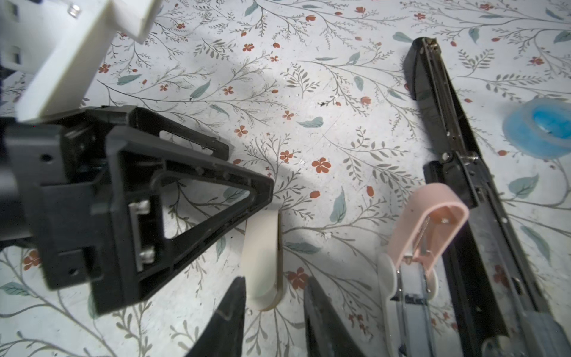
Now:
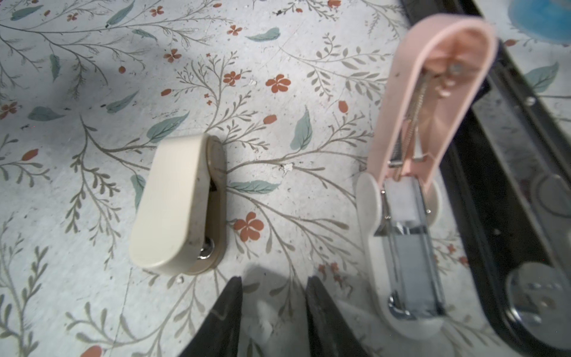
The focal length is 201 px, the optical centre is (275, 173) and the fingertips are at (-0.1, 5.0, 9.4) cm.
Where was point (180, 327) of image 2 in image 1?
[250, 348]
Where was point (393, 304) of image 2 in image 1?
[402, 352]
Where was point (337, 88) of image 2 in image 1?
[366, 175]
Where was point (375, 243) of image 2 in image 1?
[391, 305]
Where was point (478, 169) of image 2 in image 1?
[467, 259]
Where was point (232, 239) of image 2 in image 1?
[287, 287]
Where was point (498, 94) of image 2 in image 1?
[483, 211]
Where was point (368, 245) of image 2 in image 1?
[385, 306]
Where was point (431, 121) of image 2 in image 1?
[433, 233]
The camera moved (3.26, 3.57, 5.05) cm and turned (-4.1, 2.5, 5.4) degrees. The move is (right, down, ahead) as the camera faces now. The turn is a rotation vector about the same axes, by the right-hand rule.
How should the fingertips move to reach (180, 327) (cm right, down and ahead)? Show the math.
Same point in image 1: (250, 348)
Lens distortion: small
Without the rotation = (250, 348) rotated by (4.1, -2.5, -5.4) degrees = (258, 327)
Parallax in x = 258 - 180 = 78 px
Pixels from centre = 258 - 275 = -17 px
Depth = (focal length * move right - pixels from centre * move ahead) / parallax = (201 * 3.26 - (-17) * 5.05) / 78 = (655.26 - (-85.85)) / 78 = 741.11 / 78 = 9.5 cm
Right of the camera: about -4.5 cm
Down from the camera: about 6.9 cm
From the fingertips = (right, down, depth) - fingertips = (-4.5, 6.9, 9.5) - (-0.1, 5.0, 9.4) = (-4.4, 1.9, 0.1) cm
Between the fingers? maybe
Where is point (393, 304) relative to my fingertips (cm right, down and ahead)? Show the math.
Same point in image 1: (402, 352)
Lens distortion: small
Without the rotation = (402, 352) rotated by (4.1, -2.5, -5.4) degrees = (398, 313)
Parallax in y = 313 - 304 = 9 px, too small to triangulate
Depth: about 8.5 cm
Right of the camera: about 5.1 cm
Down from the camera: about 5.2 cm
From the fingertips = (right, down, depth) - fingertips = (5.1, 5.2, 8.5) - (-0.1, 5.0, 9.4) = (5.2, 0.2, -0.9) cm
Between the fingers? no
